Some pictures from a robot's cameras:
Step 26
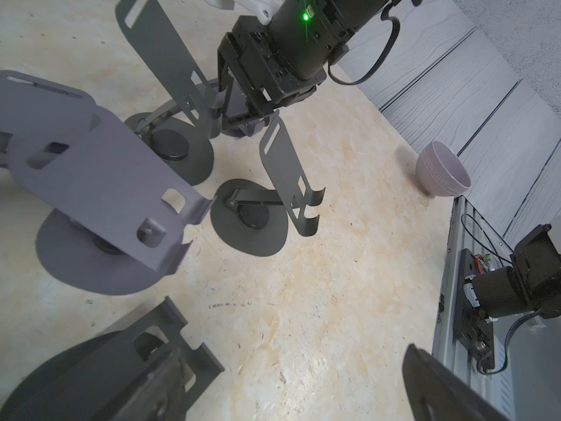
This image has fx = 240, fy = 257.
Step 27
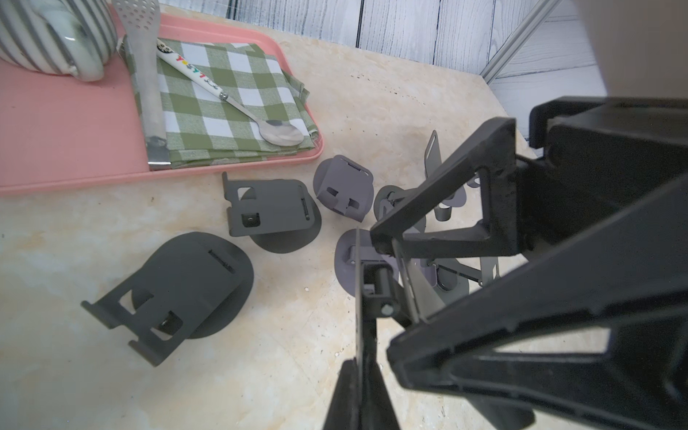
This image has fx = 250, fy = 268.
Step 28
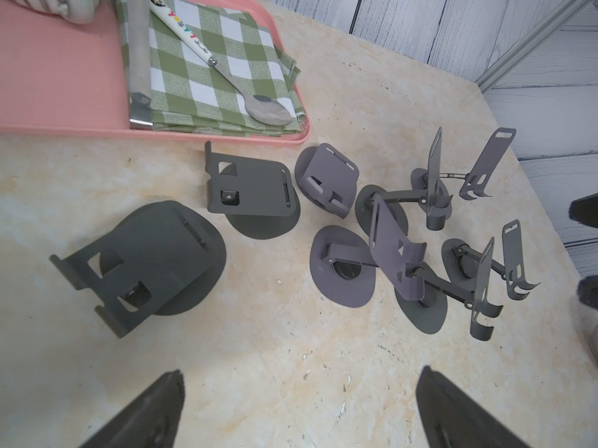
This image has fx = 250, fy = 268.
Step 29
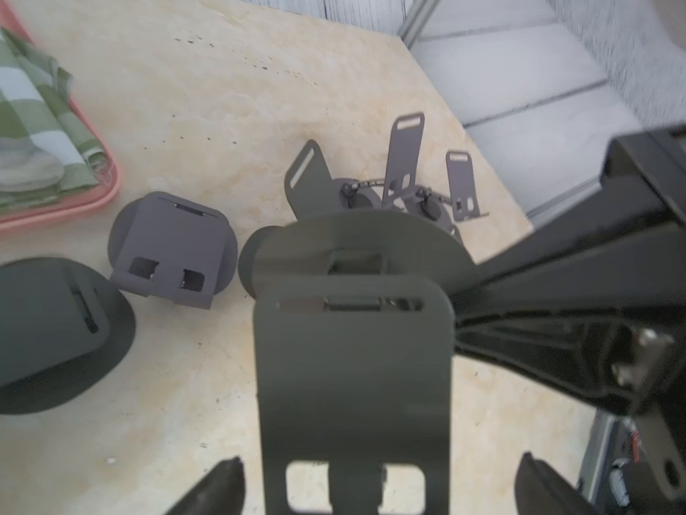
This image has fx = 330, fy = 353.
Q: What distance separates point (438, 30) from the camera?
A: 67.6 centimetres
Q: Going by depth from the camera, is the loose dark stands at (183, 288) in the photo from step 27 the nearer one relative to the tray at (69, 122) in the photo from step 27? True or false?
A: true
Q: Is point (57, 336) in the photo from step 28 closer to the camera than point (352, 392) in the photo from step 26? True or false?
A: true
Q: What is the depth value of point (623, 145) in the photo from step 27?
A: 6.6 centimetres
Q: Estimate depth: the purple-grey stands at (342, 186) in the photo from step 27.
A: 29.8 centimetres
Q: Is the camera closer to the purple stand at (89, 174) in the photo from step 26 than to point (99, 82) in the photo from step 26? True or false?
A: true
